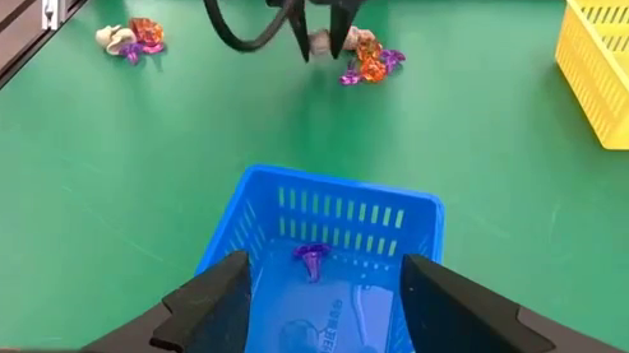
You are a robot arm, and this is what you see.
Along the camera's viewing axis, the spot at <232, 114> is 36.7 centimeters out.
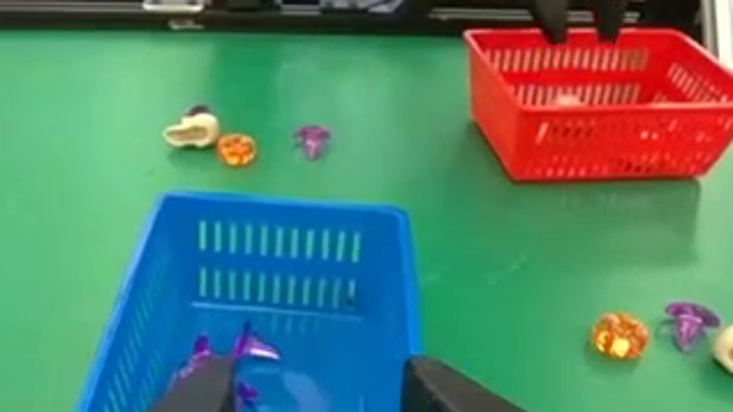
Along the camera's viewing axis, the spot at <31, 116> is 49.7 centimeters out.
